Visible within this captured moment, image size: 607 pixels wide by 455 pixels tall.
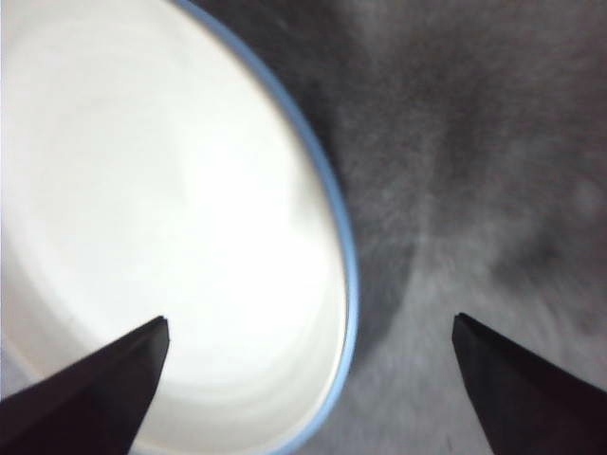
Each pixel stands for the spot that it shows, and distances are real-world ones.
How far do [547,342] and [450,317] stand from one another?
2.9 centimetres

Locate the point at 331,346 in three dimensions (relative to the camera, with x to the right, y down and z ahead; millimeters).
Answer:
(7, 42, 150)

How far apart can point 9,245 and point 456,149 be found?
0.221m

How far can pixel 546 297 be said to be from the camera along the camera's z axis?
12.9 centimetres

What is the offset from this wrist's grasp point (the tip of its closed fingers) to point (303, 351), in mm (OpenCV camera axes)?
(-4, 18, 39)

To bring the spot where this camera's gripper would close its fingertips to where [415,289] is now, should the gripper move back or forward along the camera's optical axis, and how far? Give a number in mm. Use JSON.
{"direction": "forward", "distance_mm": 24}

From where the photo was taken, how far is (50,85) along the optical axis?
0.178 m

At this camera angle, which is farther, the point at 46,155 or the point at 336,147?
the point at 46,155

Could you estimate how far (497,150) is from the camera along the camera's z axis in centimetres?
12.2

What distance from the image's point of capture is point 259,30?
142 mm

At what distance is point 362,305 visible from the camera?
159 mm

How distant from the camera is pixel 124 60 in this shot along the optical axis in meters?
0.157

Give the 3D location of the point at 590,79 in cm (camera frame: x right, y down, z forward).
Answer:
(7.0, -3.7, 10.7)

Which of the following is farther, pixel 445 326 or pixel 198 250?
pixel 198 250

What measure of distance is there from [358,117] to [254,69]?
0.036 m

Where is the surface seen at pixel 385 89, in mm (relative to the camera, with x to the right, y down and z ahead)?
(23, -41, 130)

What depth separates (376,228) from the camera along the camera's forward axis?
0.481ft

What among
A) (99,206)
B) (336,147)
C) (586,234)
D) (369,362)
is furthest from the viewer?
(99,206)

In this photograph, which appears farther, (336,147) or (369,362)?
(369,362)

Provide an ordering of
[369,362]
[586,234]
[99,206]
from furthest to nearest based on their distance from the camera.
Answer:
1. [99,206]
2. [369,362]
3. [586,234]

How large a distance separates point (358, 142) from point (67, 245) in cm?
15.7

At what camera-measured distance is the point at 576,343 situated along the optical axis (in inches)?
5.11

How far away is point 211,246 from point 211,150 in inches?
1.55

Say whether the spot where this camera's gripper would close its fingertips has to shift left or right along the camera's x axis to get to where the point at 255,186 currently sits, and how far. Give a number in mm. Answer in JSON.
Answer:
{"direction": "left", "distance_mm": 20}

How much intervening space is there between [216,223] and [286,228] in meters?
0.033

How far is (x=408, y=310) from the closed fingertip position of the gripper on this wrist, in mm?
44

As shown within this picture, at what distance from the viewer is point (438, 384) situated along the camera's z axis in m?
0.155
